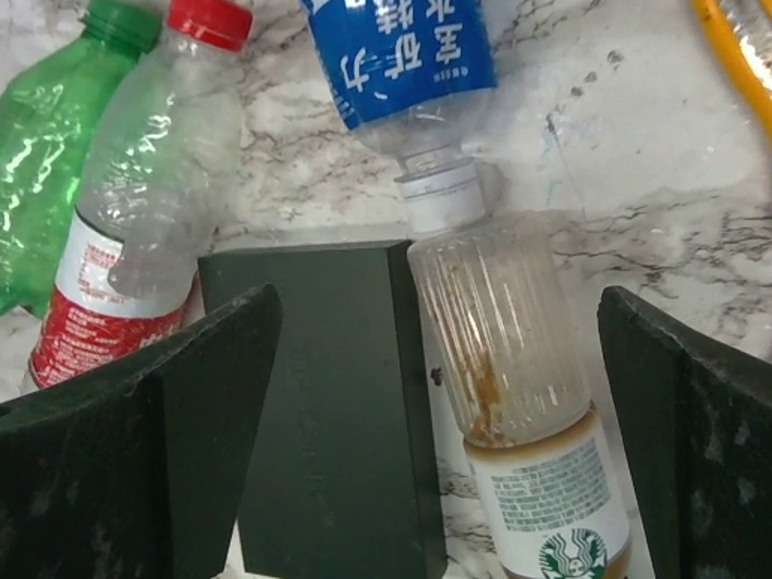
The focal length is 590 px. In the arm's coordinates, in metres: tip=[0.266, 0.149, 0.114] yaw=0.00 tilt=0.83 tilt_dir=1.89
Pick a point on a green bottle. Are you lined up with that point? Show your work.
Green bottle: at (51, 108)
Where the gripper would land, going straight down: (500, 265)
Error right in the image ≈ -0.204 m
Error up in the image ≈ 0.065 m
Image right, in the arm's axes = (cos(yaw), sin(yaw)) = (cos(0.00), sin(0.00)) = (1.000, 0.000)
Image up, in the arm's axes = (-sin(yaw), cos(yaw)) = (0.000, 1.000)
Move = error right * image right + error up * image up = -0.204 * (1.000, 0.000) + 0.065 * (0.000, 1.000) = (-0.204, 0.065) m
Goal = tip + move = (0.266, 0.149) + (-0.204, 0.065) = (0.062, 0.214) m
Distance to move = sqrt((-0.204)^2 + 0.065^2) = 0.214 m
Lined up (within 0.02 m)? 0.214 >= 0.02, so no
